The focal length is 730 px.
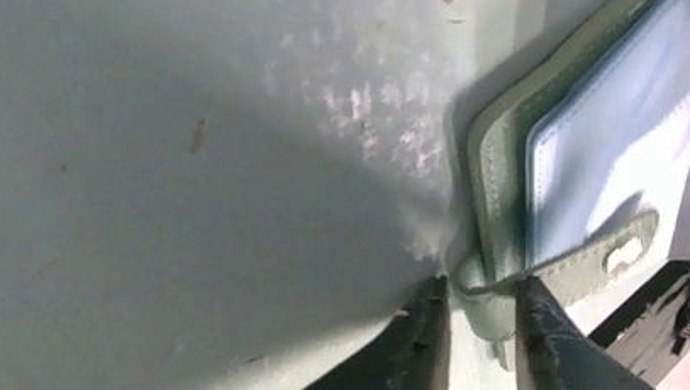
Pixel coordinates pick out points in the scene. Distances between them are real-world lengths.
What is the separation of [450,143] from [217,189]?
1.73 inches

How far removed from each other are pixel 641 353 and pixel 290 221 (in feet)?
0.859

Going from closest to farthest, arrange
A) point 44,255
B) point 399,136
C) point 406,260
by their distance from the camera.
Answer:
point 44,255, point 399,136, point 406,260

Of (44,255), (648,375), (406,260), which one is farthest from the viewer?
(648,375)

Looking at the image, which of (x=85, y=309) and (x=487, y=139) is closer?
(x=85, y=309)

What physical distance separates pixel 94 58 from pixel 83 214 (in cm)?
1.8

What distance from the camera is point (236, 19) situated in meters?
0.083

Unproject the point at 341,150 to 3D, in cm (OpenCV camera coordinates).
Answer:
(0.0, -0.6, 10.6)

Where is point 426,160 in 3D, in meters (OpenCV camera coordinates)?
(0.014, -0.006, 0.121)

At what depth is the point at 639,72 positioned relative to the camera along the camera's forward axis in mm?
142

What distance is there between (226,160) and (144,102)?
0.015m

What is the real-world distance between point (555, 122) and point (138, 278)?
0.248 ft

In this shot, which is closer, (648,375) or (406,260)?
(406,260)

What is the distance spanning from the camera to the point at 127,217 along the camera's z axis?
0.292ft

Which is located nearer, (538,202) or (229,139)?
(229,139)

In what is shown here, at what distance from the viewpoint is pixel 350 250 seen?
122 mm

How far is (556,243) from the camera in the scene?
0.521 ft

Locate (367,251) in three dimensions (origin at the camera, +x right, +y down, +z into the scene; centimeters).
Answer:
(0.4, 1.0, 12.5)

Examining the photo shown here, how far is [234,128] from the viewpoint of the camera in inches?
3.59

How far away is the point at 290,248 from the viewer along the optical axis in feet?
0.365

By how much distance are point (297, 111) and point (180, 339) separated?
0.036m

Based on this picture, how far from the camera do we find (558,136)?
13.3 cm

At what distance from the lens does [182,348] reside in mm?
108
